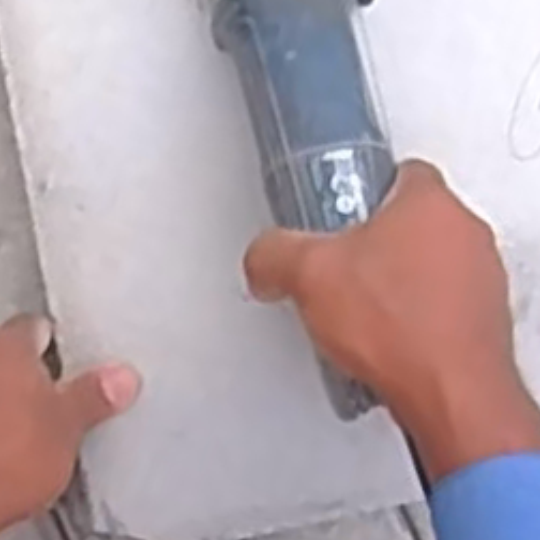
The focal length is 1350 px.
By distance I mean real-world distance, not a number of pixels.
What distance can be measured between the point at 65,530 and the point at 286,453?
0.428 ft

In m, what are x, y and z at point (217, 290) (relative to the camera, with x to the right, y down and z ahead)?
(-0.025, 0.010, 0.649)

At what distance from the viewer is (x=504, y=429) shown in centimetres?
48.2

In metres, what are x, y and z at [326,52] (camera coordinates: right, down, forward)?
(0.025, -0.095, 0.599)

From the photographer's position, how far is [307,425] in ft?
2.09

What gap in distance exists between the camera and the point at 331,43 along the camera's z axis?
1.973ft

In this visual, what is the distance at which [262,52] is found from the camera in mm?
600

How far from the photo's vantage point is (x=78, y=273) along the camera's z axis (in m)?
0.65

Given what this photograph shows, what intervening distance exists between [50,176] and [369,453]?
204mm

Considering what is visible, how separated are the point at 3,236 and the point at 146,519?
0.18 metres

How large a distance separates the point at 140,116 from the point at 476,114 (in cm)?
16.5

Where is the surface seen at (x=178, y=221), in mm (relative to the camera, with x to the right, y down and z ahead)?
(-44, -23, 656)

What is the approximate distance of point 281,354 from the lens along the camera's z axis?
2.108 feet

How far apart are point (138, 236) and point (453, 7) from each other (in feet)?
0.64

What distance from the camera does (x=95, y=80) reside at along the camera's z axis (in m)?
0.67

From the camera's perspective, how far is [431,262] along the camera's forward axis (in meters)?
0.53

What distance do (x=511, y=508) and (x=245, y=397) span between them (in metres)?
0.20

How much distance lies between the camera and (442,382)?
48.9 centimetres
